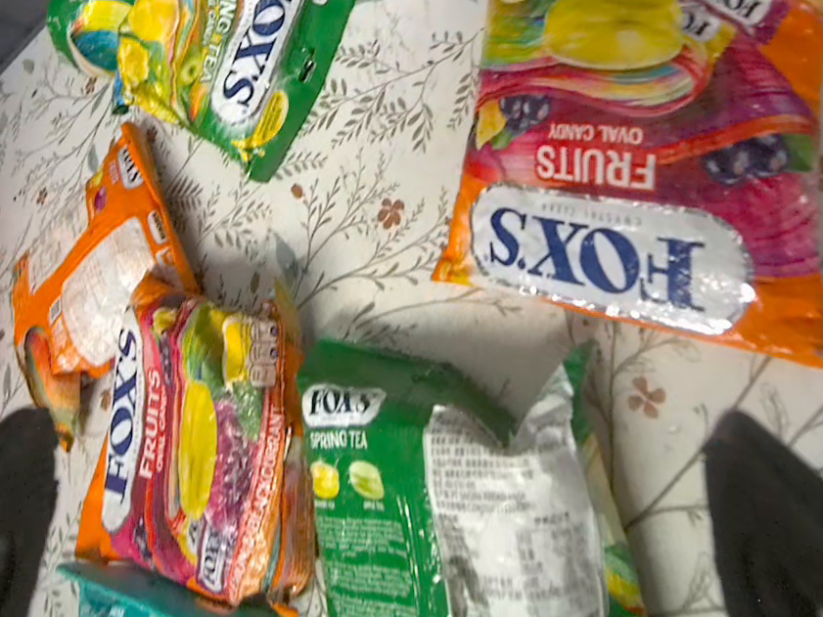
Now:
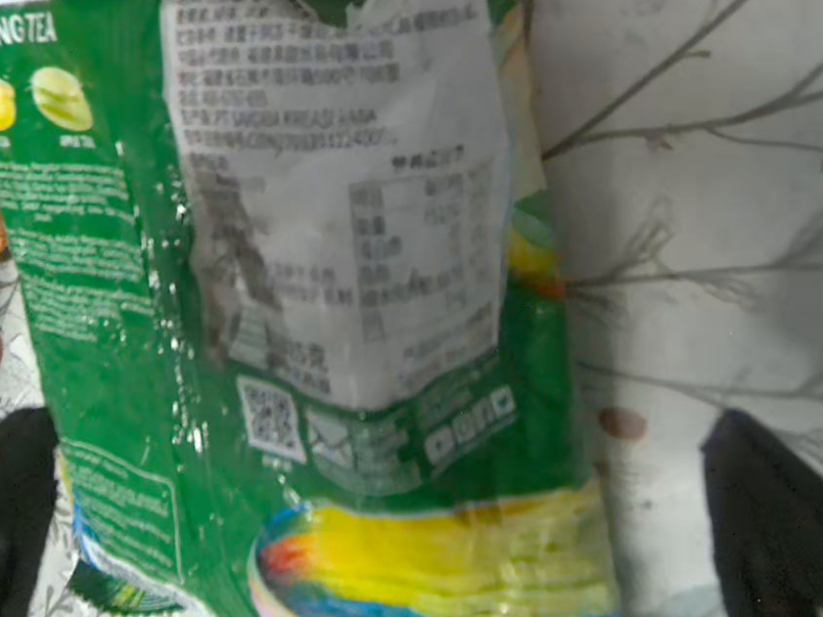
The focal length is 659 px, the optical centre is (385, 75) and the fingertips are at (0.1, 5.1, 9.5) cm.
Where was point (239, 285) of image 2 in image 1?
[465, 592]
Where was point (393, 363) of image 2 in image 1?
out of view
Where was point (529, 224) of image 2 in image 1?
[615, 562]
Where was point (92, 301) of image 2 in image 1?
[378, 611]
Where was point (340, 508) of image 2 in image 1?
out of view
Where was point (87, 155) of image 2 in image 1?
[379, 514]
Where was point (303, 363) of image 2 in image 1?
out of view
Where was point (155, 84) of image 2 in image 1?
[419, 475]
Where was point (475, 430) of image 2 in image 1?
out of view
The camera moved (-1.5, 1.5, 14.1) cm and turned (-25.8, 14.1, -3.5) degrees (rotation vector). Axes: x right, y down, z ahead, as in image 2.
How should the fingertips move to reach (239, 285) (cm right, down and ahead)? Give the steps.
Same point in image 1: (465, 592)
Lens distortion: small, but non-square pixels can throw off triangulation
Depth by eye ≈ 10.2 cm
Right of the camera ≈ -2.3 cm
Down from the camera ≈ 3.0 cm
From the fingertips = (right, down, depth) - fingertips = (-2.3, 3.0, 10.2) - (0.1, 5.1, 9.5) = (-2.4, -2.1, 0.7) cm
Between the fingers? maybe
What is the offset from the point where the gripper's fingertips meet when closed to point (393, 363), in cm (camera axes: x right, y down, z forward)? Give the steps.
Same point in image 1: out of view, so can't triangulate
Depth by eye ≈ 9.2 cm
Right of the camera ≈ 0.1 cm
Down from the camera ≈ 3.8 cm
From the fingertips = (right, down, depth) - fingertips = (0.1, 3.8, 9.2) - (0.1, 5.1, 9.5) = (0.0, -1.3, -0.3) cm
Between the fingers? maybe
